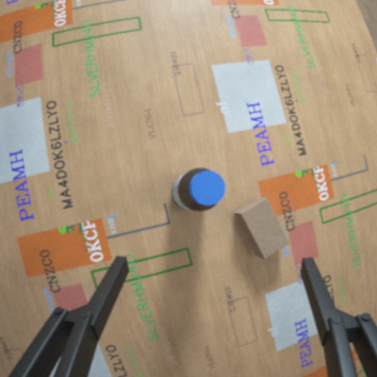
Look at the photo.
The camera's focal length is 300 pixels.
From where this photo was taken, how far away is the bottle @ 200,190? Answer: 258 millimetres
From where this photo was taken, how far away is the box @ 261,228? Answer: 351 millimetres
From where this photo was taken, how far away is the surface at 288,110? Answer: 394 millimetres
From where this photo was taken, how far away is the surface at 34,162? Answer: 338 millimetres
